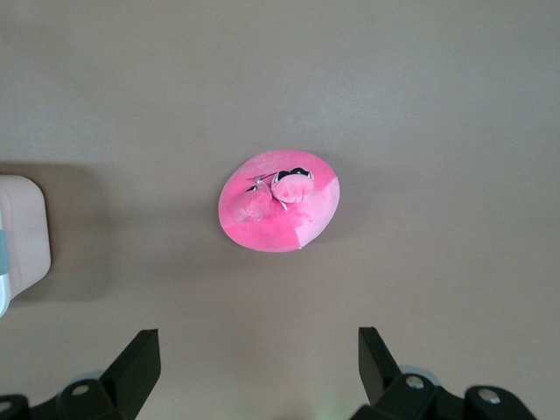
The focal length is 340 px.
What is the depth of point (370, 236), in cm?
60.7
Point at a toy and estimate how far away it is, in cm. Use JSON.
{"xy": [281, 213], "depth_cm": 44.7}
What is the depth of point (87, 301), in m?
0.639
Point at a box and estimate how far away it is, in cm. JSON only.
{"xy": [22, 227], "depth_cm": 51.8}
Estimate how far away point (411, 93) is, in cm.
56.1
